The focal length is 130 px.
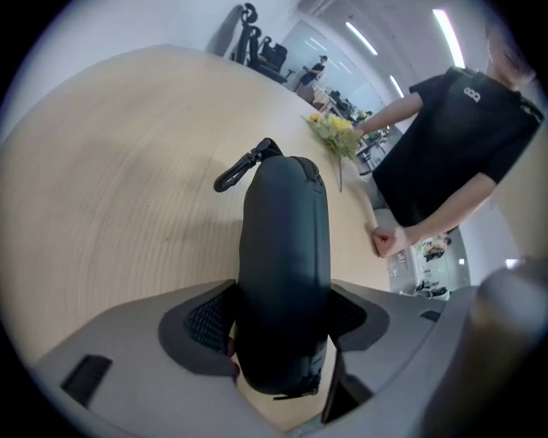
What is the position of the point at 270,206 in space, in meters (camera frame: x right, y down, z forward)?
(-0.004, -0.007, 0.090)

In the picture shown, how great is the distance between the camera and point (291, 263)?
0.260 ft

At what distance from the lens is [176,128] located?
12.1cm

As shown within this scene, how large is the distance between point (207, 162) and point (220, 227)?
3.07 inches

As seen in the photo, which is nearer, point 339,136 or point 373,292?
point 373,292

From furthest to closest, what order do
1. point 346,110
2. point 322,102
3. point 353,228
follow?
1. point 322,102
2. point 346,110
3. point 353,228

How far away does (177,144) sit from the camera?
11.7cm

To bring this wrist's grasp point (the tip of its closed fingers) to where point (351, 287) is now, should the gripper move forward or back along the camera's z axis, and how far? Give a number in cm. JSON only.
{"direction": "back", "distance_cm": 3.2}

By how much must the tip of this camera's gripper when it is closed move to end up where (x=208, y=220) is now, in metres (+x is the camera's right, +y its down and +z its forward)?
(-0.069, -0.051, 0.000)

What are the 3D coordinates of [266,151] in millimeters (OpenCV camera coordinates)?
(-8, -62, 114)

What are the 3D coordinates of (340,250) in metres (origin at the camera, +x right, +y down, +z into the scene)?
(0.108, 0.055, 0.199)

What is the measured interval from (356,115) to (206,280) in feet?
9.65

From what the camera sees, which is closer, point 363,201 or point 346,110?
point 363,201

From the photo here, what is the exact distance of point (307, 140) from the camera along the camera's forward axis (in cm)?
29.6

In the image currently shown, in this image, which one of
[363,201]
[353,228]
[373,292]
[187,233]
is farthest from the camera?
[363,201]

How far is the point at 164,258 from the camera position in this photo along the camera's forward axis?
0.08 meters

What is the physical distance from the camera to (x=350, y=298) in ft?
0.21

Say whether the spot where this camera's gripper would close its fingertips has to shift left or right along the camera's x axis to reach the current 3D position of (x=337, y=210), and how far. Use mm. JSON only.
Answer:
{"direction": "right", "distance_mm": 114}

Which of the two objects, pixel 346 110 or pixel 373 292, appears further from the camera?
pixel 346 110

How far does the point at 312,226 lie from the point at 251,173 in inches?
4.31

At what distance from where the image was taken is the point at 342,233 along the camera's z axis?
21.9 centimetres

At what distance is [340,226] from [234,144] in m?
0.22

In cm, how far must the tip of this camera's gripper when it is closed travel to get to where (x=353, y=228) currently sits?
21.2

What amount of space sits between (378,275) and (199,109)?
0.50 m

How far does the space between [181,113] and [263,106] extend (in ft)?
0.67

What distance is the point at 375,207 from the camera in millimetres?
460

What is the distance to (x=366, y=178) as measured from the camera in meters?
0.48
